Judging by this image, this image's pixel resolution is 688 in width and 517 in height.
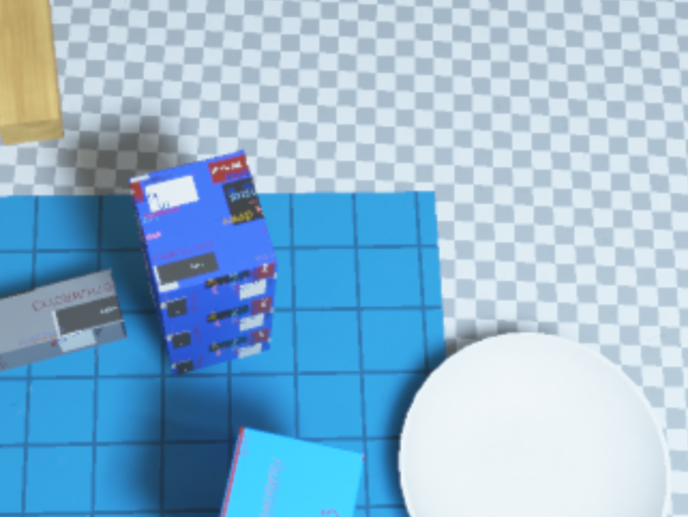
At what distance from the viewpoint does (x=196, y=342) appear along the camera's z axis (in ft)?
2.946

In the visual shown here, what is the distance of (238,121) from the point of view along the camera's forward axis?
1029 mm

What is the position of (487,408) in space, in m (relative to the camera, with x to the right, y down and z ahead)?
(0.098, 0.102, 0.969)

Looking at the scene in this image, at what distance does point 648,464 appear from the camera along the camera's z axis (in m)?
0.943

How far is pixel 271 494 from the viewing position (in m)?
0.745

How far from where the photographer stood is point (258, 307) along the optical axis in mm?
865

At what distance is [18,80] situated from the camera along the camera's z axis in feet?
3.238

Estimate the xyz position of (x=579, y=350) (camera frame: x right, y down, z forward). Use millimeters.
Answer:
(159, 62, 953)

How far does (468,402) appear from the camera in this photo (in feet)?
3.162

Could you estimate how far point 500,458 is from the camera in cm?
96.1

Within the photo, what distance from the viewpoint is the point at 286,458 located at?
752 millimetres
